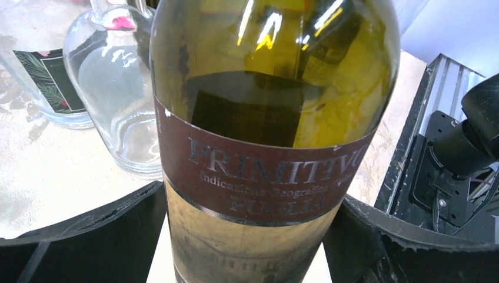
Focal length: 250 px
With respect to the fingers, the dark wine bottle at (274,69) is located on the right.
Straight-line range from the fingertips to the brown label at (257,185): 8.4 cm.
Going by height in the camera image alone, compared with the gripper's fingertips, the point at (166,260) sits lower.
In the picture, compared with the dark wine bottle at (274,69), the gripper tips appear lower.
